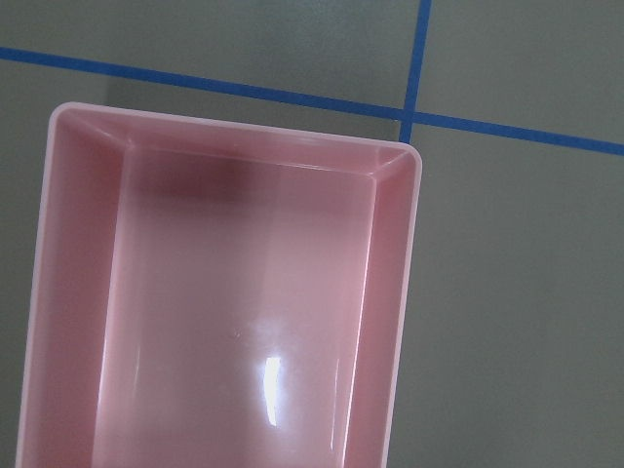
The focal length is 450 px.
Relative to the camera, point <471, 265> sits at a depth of 41.3 cm.
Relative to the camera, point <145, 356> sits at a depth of 40.0 cm.
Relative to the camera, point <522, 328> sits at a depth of 41.7 cm.
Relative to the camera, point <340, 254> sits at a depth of 40.6 cm.
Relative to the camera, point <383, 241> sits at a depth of 37.2 cm.
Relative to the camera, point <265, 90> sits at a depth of 40.1 cm.
